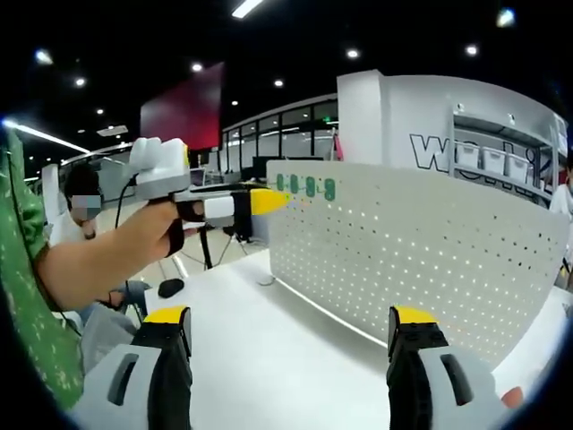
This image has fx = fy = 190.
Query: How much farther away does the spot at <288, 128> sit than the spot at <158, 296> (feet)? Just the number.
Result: 12.4
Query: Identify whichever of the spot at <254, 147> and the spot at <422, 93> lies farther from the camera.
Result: spot at <254, 147>
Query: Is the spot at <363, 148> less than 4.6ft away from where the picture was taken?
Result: no
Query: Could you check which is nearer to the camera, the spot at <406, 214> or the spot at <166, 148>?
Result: spot at <166, 148>
